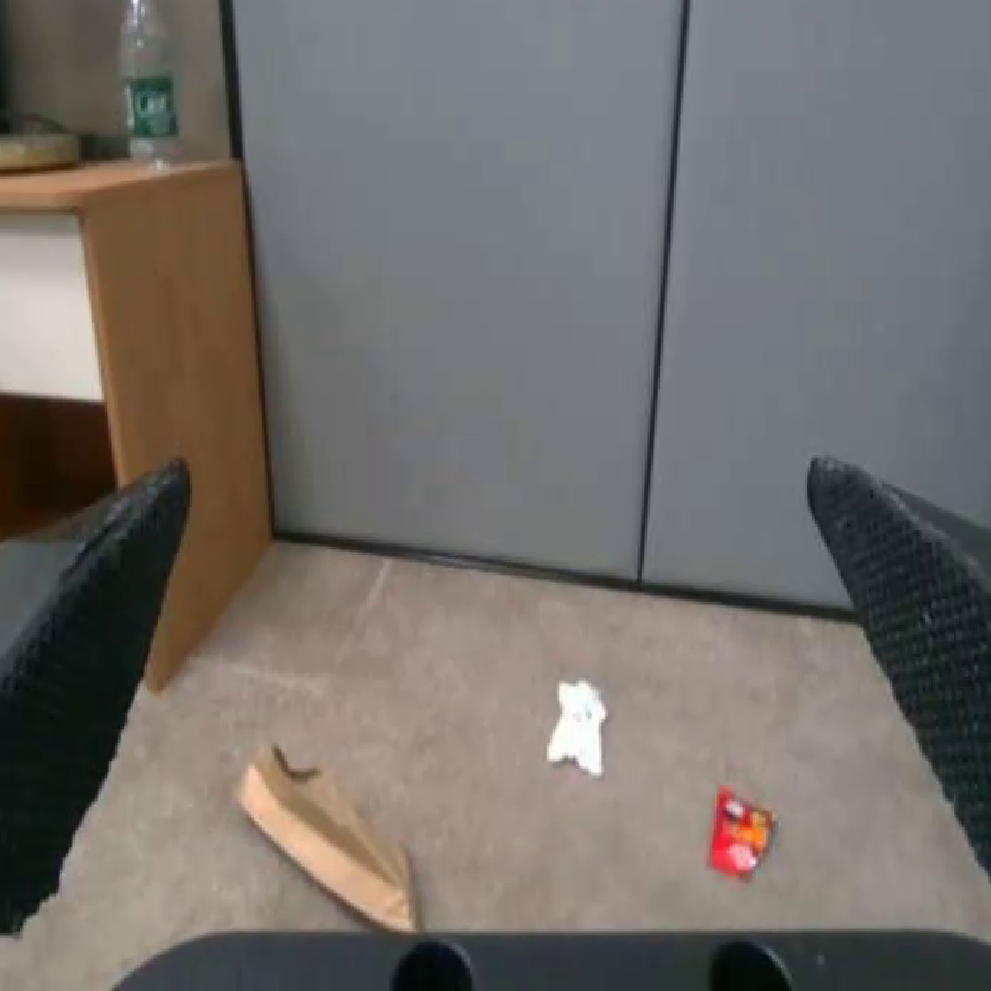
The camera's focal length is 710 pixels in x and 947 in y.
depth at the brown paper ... 61.5cm
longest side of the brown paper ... 20.5cm
